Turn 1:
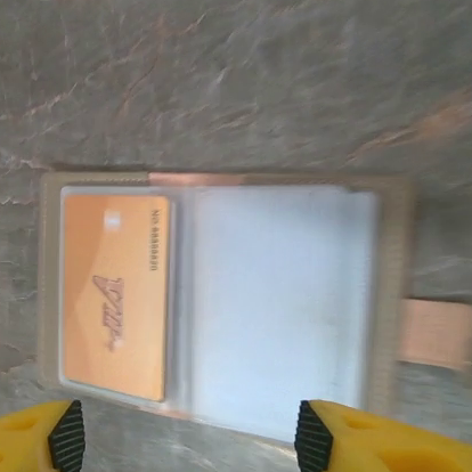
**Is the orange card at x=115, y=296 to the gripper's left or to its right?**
left

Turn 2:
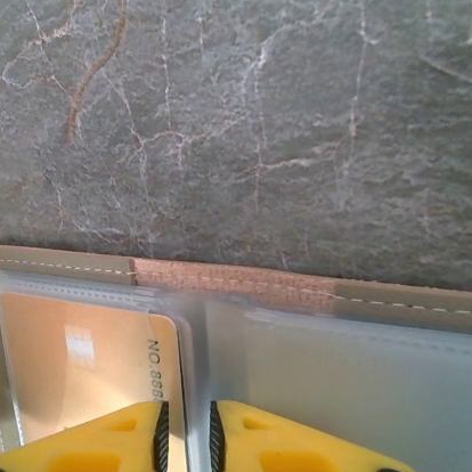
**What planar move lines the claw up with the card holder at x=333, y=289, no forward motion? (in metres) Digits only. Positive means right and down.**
0.026, -0.032

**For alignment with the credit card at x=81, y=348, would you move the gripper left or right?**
left

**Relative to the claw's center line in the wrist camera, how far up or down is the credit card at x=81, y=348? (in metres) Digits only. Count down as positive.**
-0.006

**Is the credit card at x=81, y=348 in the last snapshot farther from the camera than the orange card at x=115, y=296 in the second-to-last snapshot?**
no

